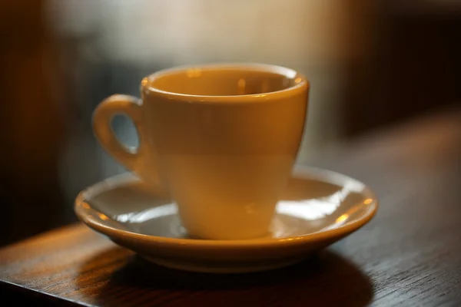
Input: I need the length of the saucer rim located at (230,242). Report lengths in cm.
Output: 11.0 cm.
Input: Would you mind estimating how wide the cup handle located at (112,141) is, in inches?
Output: 0.8 in.
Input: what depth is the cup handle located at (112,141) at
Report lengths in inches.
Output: 16.3 in.
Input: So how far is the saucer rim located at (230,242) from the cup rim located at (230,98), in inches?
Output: 2.1 in.
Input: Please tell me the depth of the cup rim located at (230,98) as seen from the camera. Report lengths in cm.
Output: 36.0 cm.
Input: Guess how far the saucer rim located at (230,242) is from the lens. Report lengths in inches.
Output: 13.7 in.
